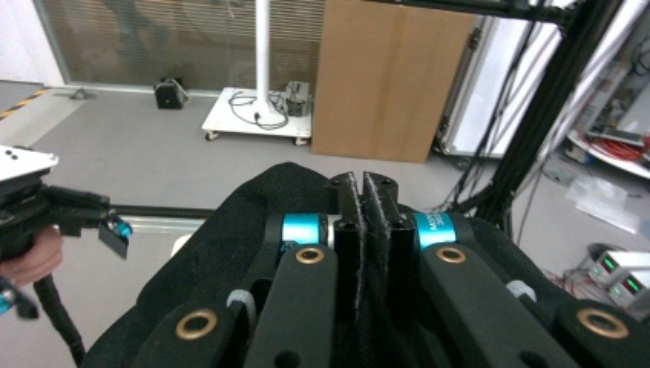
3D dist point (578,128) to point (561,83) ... 178.9cm.
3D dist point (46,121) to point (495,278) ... 267.3cm.
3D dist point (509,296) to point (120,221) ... 38.0cm.
